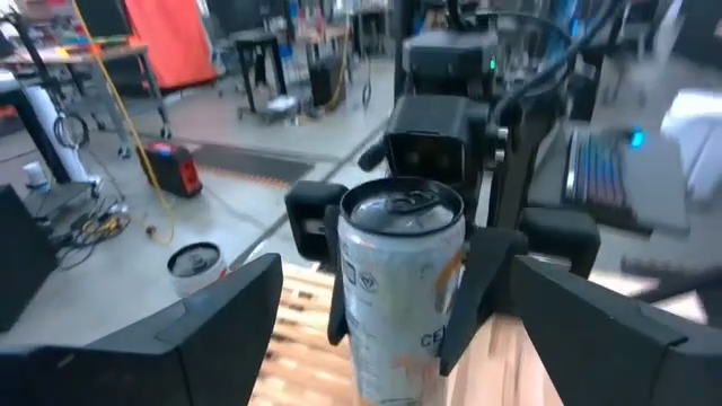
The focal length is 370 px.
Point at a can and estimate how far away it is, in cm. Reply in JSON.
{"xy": [402, 281], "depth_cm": 14.7}
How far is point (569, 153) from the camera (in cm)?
104.8
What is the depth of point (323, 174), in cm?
316.7
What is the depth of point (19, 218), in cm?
204.7
